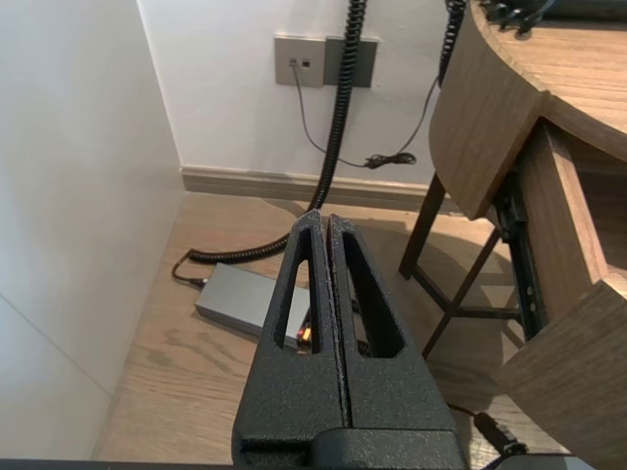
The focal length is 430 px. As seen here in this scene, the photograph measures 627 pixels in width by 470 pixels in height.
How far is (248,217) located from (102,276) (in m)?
0.374

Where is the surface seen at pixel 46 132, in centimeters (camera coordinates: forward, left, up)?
(48.3, 31.7, 12.2)

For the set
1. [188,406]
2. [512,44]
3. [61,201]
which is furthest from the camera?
[188,406]

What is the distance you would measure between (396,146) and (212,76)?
1.243ft

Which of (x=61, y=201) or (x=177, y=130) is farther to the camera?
(x=177, y=130)

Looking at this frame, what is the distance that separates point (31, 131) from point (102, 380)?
0.415 metres

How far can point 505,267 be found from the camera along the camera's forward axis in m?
0.926

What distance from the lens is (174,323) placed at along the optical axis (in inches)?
30.82

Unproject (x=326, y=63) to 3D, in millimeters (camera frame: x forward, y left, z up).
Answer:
(717, -21, 289)

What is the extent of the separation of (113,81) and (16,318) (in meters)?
0.364

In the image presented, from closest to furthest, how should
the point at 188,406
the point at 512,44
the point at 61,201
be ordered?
the point at 512,44
the point at 61,201
the point at 188,406

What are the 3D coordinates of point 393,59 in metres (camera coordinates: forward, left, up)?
(0.719, -0.132, 0.294)

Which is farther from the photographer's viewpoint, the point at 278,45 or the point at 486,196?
the point at 278,45

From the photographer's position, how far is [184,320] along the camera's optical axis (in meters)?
0.789

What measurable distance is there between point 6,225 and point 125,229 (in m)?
0.270

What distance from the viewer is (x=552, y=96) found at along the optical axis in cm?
32.5

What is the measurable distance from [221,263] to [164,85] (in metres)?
0.354

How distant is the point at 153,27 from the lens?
69.6cm

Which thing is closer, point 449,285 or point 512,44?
point 512,44

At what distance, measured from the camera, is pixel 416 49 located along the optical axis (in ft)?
2.303

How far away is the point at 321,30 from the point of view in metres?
0.685

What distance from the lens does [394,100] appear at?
781mm

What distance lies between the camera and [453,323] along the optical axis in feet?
2.775
